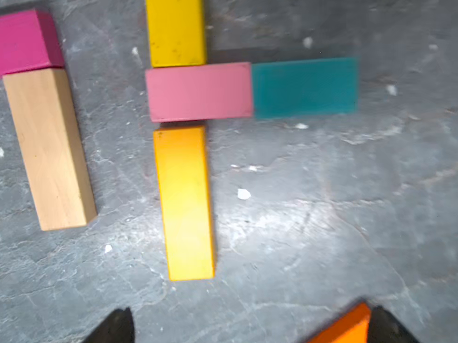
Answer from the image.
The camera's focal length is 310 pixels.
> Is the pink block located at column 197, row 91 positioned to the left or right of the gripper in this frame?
I'm going with left.
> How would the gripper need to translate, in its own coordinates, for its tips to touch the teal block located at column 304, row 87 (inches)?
1.0 in right, 1.4 in up and 4.2 in forward in the hand's frame.
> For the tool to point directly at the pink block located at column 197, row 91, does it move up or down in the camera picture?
Nudge it up.
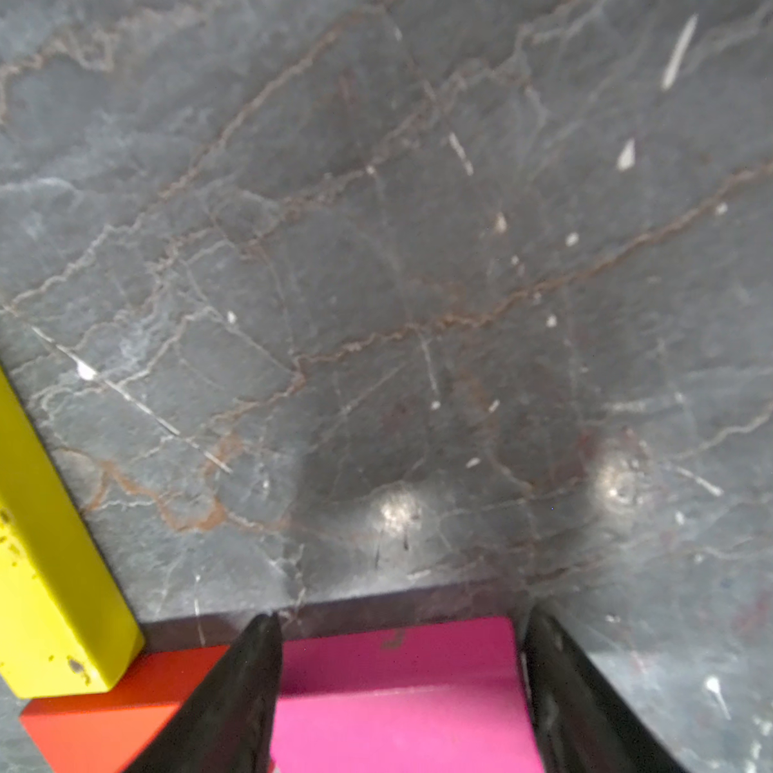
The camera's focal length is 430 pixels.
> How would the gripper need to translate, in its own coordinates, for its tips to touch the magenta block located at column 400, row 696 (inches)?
0.1 in left, 0.2 in down and 0.4 in back in the hand's frame.
